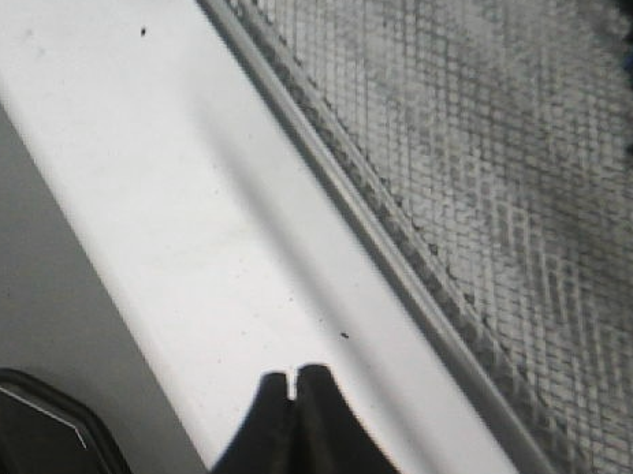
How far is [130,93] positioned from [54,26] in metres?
0.044

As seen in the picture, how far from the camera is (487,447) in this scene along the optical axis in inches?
8.91

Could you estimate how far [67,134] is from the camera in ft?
0.851

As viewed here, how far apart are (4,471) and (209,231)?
2.181ft

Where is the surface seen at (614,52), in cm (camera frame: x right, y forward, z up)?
(11.1, 25.7, 6.9)

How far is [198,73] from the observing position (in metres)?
0.267

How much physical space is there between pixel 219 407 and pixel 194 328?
0.095ft

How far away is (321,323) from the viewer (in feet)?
0.780

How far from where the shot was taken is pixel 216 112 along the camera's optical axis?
263 millimetres

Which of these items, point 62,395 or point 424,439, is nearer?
point 424,439

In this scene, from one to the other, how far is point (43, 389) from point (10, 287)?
19.9 centimetres

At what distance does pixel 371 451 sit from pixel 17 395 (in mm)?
851

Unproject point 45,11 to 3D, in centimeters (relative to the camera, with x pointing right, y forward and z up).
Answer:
(-11.0, 27.3, 9.2)

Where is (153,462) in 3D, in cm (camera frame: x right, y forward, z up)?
(-22.6, 93.0, -31.3)

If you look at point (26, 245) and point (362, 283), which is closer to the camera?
point (362, 283)

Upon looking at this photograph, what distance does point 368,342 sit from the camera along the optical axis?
0.236m

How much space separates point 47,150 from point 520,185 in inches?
7.01

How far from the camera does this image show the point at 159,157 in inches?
10.11

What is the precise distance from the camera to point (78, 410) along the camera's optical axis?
3.020 ft

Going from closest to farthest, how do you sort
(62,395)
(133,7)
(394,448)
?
(394,448)
(133,7)
(62,395)

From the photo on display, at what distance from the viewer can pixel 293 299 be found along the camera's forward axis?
240 mm

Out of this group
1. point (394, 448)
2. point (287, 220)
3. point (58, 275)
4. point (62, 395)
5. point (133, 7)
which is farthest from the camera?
point (58, 275)

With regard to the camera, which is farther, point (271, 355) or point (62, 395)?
point (62, 395)
